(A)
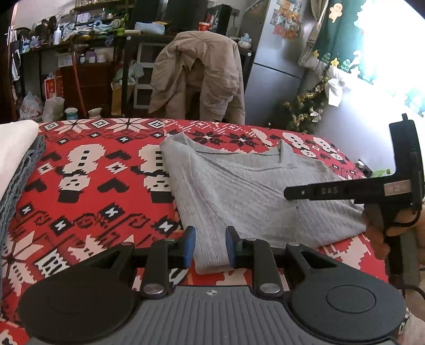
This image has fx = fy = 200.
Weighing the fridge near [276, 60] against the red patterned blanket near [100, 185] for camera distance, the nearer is the red patterned blanket.
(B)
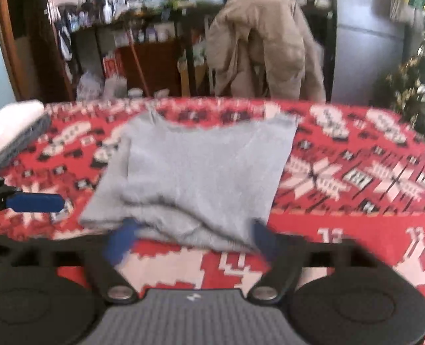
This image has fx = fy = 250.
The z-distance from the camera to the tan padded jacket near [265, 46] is 37.0 inches.
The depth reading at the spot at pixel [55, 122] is 19.1 inches.
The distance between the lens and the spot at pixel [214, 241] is 8.7 inches.
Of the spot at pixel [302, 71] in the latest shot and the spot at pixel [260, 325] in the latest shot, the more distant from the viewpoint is the spot at pixel [302, 71] in the latest shot.
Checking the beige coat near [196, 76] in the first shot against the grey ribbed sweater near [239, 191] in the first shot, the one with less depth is the grey ribbed sweater.
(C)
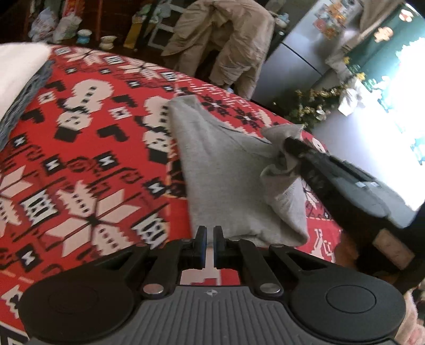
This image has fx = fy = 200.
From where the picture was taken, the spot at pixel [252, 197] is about 10.7 inches away.
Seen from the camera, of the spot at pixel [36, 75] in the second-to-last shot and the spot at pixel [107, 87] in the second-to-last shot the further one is the spot at pixel [36, 75] in the second-to-last shot.
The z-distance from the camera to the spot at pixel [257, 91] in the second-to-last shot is 48.4 inches.
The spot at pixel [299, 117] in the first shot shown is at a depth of 54.4 inches.
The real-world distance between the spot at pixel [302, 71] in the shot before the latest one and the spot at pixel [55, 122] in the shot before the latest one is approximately 37.9 inches.
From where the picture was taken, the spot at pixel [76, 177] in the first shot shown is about 9.4 inches away.
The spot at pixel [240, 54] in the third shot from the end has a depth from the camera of 50.6 inches.
